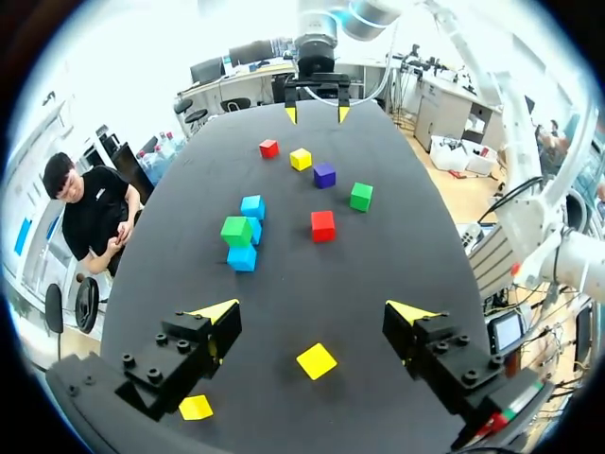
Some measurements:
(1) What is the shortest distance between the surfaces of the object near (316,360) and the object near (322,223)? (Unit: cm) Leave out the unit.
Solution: 14.2
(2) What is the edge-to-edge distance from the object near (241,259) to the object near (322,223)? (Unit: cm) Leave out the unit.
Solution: 8.2
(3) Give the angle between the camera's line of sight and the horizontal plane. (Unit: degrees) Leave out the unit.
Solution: 53
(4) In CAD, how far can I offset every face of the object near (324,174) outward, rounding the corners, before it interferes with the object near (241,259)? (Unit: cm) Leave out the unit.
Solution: 16.0
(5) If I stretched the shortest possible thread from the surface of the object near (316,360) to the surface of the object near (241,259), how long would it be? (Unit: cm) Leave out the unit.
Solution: 12.9
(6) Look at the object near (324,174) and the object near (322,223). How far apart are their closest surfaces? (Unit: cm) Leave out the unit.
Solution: 7.8
